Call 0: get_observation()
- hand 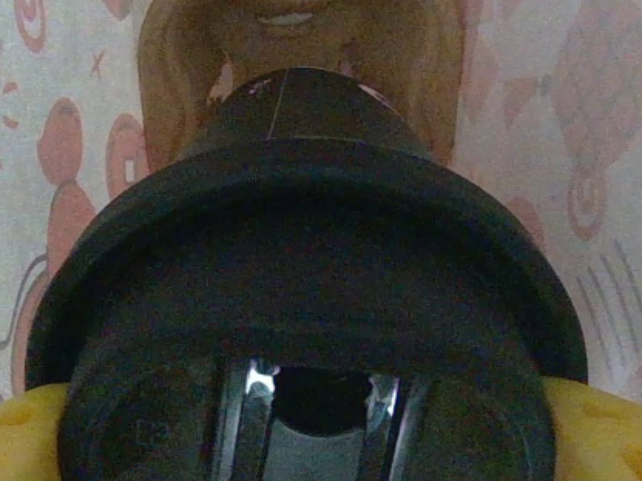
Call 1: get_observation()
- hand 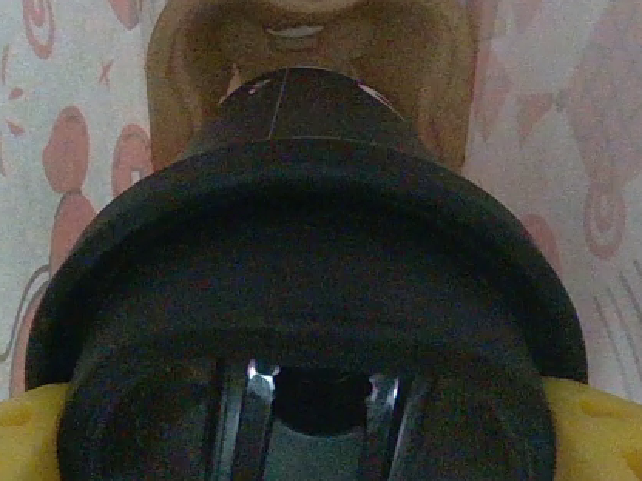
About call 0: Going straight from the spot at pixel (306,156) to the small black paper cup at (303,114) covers 4.3 cm.
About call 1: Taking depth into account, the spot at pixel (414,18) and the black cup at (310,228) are 12.2 cm apart.
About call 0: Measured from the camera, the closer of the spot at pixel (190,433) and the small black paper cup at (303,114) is the spot at pixel (190,433).
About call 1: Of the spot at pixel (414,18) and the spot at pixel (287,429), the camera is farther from the spot at pixel (414,18).
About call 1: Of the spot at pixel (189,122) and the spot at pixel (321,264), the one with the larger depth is the spot at pixel (189,122).
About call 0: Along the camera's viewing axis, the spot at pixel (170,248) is 7.9 cm out.
